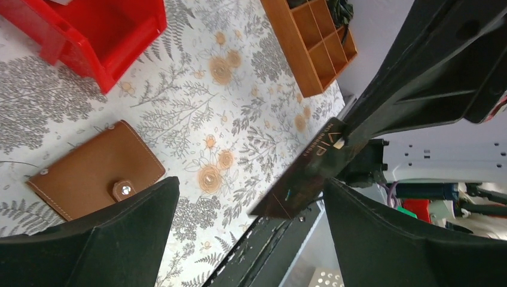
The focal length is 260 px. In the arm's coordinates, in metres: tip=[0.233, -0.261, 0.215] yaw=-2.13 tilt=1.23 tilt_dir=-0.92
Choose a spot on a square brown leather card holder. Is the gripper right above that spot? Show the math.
Square brown leather card holder: pixel (111, 167)
Spot straight below the gripper: (124, 189)
Error right in the image ≈ -0.021 m
Error up in the image ≈ 0.021 m
Image right, in the arm's axes = (cos(yaw), sin(yaw)) = (cos(-2.13), sin(-2.13)) = (-0.531, -0.848)
Image up, in the arm's axes = (-sin(yaw), cos(yaw)) = (0.848, -0.531)
Move = error right * image right + error up * image up = -0.021 * (-0.531, -0.848) + 0.021 * (0.848, -0.531) = (0.029, 0.007) m
Goal = tip + move = (0.233, -0.261) + (0.029, 0.007) = (0.262, -0.254) m
Length of the move = sqrt(0.029^2 + 0.007^2) = 0.030 m
Lined up (within 0.02 m)? 0.030 >= 0.02, so no
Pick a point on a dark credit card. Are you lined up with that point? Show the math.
Dark credit card: pixel (296, 188)
Spot straight below the gripper: (124, 189)
Error right in the image ≈ 0.040 m
Error up in the image ≈ -0.004 m
Image right, in the arm's axes = (cos(yaw), sin(yaw)) = (cos(-2.13), sin(-2.13)) = (-0.531, -0.848)
Image up, in the arm's axes = (-sin(yaw), cos(yaw)) = (0.848, -0.531)
Move = error right * image right + error up * image up = 0.040 * (-0.531, -0.848) + (-0.004) * (0.848, -0.531) = (-0.025, -0.032) m
Goal = tip + move = (0.233, -0.261) + (-0.025, -0.032) = (0.208, -0.293) m
Length of the move = sqrt((-0.025)^2 + (-0.032)^2) = 0.041 m
Lined up (within 0.02 m)? 0.041 >= 0.02, so no
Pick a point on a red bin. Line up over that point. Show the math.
Red bin: pixel (94, 34)
Spot straight below the gripper: (124, 189)
Error right in the image ≈ -0.053 m
Error up in the image ≈ 0.169 m
Image right, in the arm's axes = (cos(yaw), sin(yaw)) = (cos(-2.13), sin(-2.13)) = (-0.531, -0.848)
Image up, in the arm's axes = (-sin(yaw), cos(yaw)) = (0.848, -0.531)
Move = error right * image right + error up * image up = -0.053 * (-0.531, -0.848) + 0.169 * (0.848, -0.531) = (0.171, -0.045) m
Goal = tip + move = (0.233, -0.261) + (0.171, -0.045) = (0.404, -0.306) m
Length of the move = sqrt(0.171^2 + (-0.045)^2) = 0.177 m
Lined up before moving (within 0.02 m)? 0.177 >= 0.02, so no
